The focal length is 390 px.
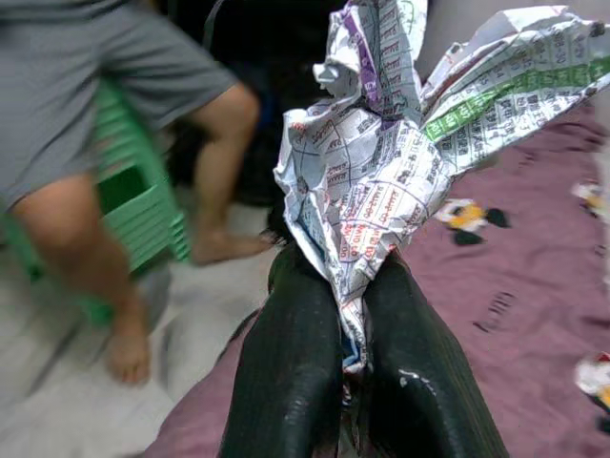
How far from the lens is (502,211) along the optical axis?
74.4 centimetres

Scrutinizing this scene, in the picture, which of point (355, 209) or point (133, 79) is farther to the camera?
point (133, 79)

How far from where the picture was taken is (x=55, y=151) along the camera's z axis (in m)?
0.59

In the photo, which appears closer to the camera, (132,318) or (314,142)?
(314,142)

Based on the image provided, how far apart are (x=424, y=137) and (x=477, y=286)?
0.58m

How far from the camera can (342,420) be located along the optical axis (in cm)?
6.4

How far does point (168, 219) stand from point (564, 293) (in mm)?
880

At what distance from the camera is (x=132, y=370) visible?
2.834 ft

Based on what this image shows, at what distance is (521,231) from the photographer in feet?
2.30

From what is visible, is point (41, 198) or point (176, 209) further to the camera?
point (176, 209)

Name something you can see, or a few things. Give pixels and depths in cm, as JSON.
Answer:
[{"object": "crumpled printed paper", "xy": [400, 153], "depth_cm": 8.0}]

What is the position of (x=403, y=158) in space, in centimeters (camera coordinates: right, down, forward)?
(2.0, -1.4, 7.9)

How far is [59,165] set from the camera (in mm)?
586

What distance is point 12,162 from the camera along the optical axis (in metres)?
0.56

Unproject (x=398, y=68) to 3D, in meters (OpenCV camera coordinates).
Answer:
(0.021, -0.035, 0.086)

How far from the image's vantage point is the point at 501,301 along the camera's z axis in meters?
0.57

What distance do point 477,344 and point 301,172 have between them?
0.51 m

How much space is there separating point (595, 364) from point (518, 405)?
137mm
